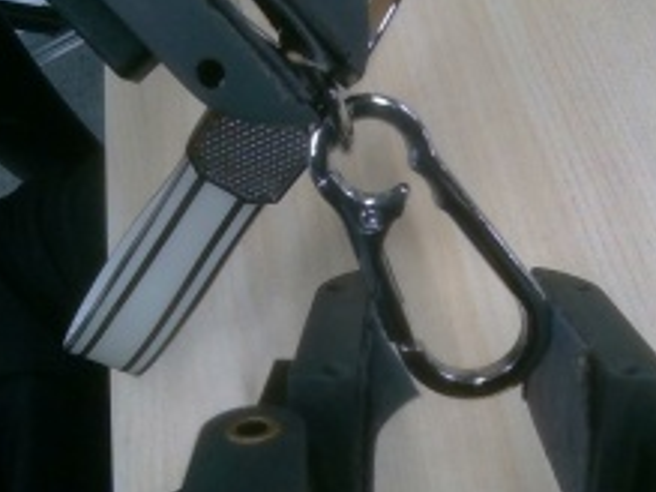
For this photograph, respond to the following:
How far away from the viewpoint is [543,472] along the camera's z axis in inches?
5.34

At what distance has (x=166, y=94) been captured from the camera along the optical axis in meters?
0.232

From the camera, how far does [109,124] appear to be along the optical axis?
238 mm

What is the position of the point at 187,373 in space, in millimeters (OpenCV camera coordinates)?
(-39, 36, 184)

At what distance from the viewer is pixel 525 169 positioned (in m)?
0.166

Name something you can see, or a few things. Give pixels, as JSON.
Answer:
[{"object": "keyring strap", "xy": [166, 253]}]

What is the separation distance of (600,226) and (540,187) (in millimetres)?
19

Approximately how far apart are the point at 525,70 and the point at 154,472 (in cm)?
14.9

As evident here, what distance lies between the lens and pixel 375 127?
191 millimetres

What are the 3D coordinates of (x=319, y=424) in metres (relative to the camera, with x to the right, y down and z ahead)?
(-0.001, 0.020, 0.072)

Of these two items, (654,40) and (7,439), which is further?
(7,439)

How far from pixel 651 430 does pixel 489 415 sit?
8.1cm

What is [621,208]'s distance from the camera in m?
0.152

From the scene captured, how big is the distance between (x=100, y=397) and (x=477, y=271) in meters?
0.168

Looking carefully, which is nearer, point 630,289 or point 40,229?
point 630,289

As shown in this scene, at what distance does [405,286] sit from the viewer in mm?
167

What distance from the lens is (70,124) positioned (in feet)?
1.509
